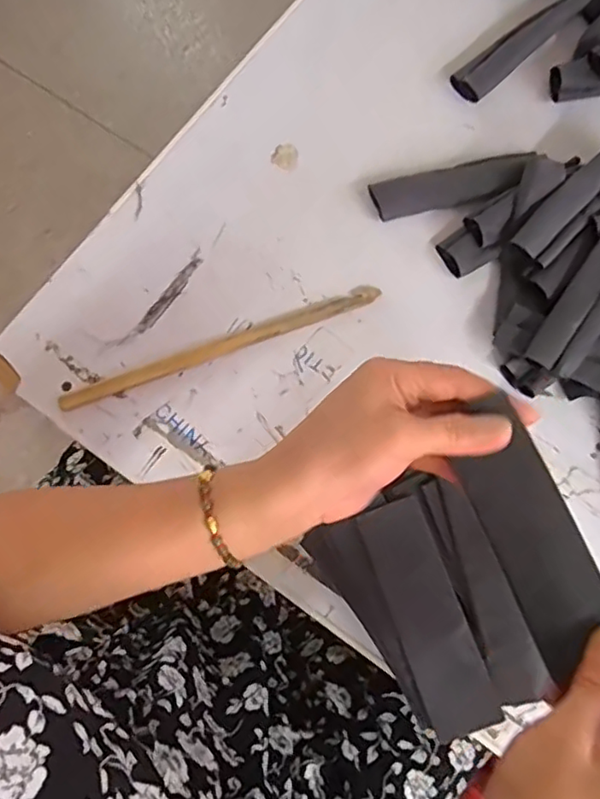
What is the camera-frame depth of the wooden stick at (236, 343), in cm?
50.0
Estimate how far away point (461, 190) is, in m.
0.516
